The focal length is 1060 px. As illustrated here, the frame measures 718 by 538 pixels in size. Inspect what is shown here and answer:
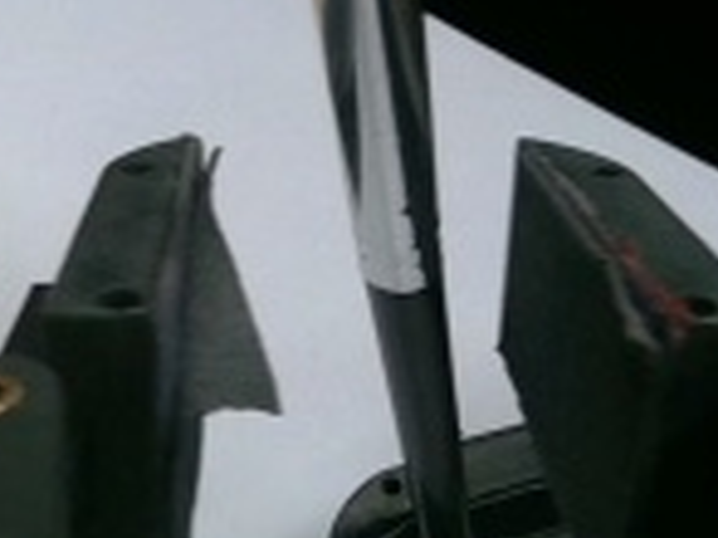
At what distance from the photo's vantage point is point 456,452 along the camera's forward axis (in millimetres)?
128

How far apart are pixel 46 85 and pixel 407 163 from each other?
26.0 cm

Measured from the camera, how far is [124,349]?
0.077m

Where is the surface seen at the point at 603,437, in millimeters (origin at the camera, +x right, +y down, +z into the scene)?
(19, 13, 86)

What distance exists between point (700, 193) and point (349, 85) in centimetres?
39.2

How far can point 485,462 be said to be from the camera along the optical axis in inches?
6.49

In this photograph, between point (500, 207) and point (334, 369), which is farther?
point (500, 207)

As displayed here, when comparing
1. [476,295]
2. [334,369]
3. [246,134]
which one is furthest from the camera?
[246,134]

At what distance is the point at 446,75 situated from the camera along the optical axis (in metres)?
0.460

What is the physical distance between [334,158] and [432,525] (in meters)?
0.221

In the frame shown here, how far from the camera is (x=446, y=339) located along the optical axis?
10.8cm

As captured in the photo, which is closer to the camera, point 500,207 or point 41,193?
point 41,193

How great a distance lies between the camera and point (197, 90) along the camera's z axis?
35.8cm

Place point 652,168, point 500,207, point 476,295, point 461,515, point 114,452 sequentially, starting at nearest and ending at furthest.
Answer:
1. point 114,452
2. point 461,515
3. point 476,295
4. point 500,207
5. point 652,168

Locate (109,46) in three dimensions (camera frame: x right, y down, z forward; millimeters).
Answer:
(-87, -78, 360)

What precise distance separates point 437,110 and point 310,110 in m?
0.068

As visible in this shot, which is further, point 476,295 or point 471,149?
point 471,149

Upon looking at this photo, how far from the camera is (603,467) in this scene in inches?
3.39

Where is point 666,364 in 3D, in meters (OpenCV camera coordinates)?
(0.021, 0.006, 0.076)

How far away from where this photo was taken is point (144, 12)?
39.3 cm

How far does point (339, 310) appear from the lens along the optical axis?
287 mm

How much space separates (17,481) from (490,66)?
44.9 cm

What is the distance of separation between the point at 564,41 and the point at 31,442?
0.987 metres
